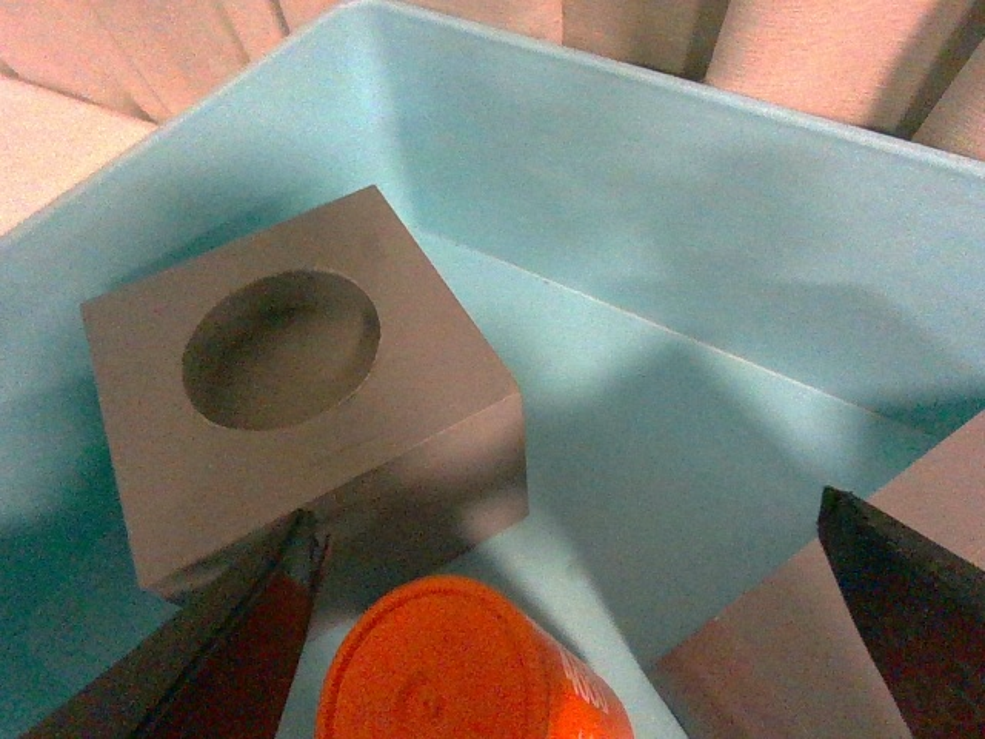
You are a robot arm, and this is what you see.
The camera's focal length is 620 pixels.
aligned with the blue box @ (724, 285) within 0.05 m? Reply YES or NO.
NO
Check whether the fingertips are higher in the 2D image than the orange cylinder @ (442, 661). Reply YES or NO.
YES.
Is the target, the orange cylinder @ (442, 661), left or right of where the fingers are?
It's left for the orange cylinder @ (442, 661).
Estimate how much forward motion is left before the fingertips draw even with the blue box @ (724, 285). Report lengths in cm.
13.5 cm.
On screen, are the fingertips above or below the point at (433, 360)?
The fingertips appear below the point at (433, 360) in the image.
